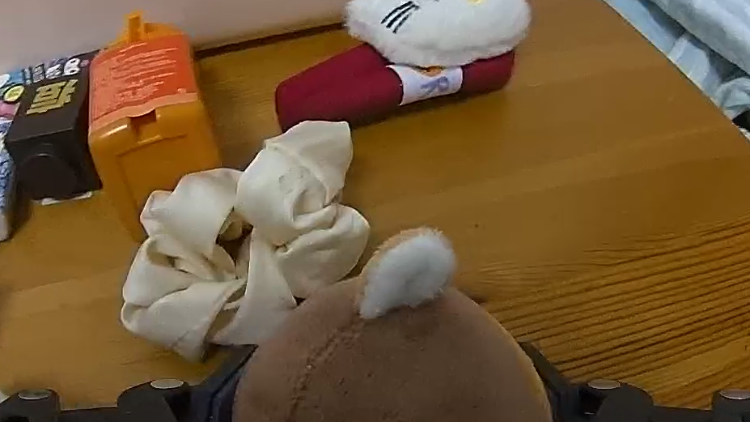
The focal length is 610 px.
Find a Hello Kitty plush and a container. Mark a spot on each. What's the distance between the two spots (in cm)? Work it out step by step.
Hello Kitty plush: at (436, 36), depth ≈ 21.3 cm
Container: at (148, 121), depth ≈ 16.6 cm
Difference in the image plane ≈ 9.5 cm
Depth difference = 21.3 - 16.6 = 4.7 cm
Distance = sqrt(difference in the image plane^2 + depth difference^2) = sqrt(9.5^2 + 4.7^2) = 10.6 cm
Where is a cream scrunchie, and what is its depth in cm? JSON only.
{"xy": [188, 296], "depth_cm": 15.6}
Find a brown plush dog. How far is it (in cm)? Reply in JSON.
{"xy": [387, 384], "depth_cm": 8.5}
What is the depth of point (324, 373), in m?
0.085
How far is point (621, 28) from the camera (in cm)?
29.4
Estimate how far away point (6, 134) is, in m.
0.195
